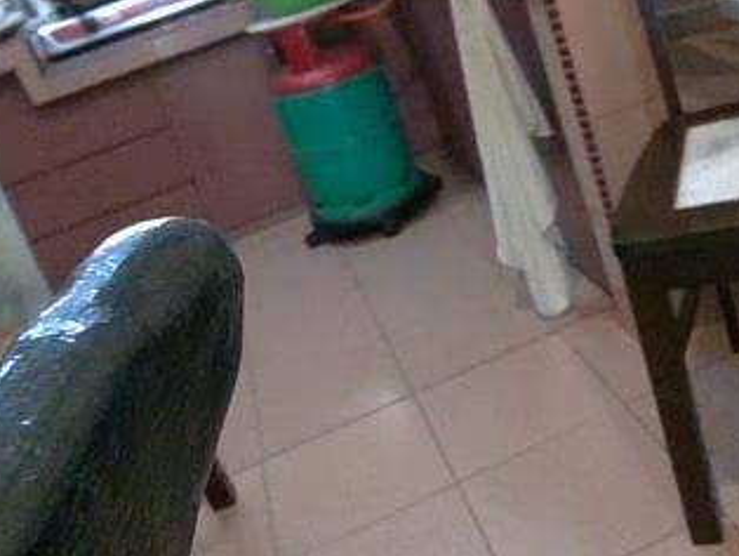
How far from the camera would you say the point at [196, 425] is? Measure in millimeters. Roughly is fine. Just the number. 93
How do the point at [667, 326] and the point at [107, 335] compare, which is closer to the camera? point at [107, 335]
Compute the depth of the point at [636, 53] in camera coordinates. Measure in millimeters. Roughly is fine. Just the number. 1210
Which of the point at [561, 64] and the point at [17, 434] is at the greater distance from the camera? point at [561, 64]
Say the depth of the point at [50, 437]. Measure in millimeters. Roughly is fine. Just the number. 68
